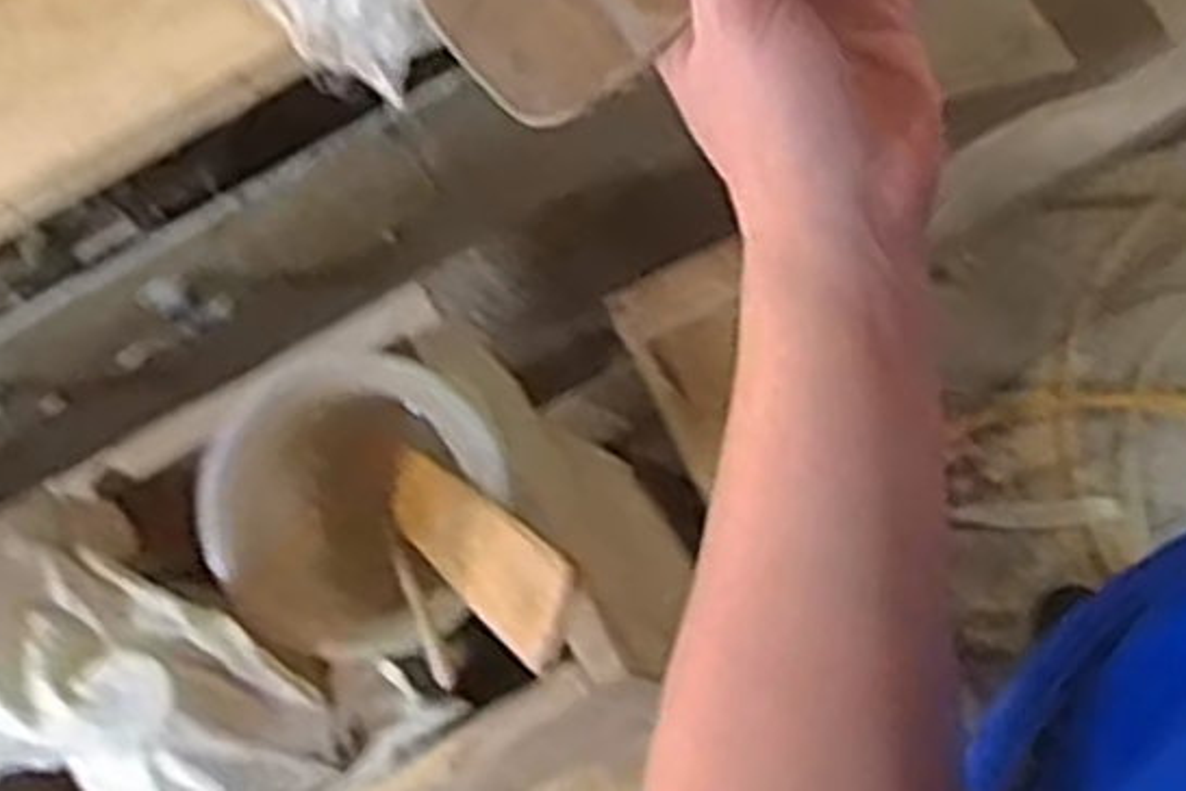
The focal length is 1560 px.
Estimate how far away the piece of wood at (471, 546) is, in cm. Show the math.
Opposite edges: (395, 463), (565, 636)
Physical span: about 9.2 cm
Apparent span = sqrt((565 - 395)^2 + (636 - 463)^2) = 243 px
Distance = focal length * physical span / apparent span = 1560 * 9.2 / 243 = 59.1 cm
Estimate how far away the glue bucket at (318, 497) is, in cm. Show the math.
Opposite edges: (196, 497), (512, 497)
Physical span: about 13.2 cm
Apparent span = 512 - 196 = 316 px
Distance = focal length * physical span / apparent span = 1560 * 13.2 / 316 = 65.2 cm
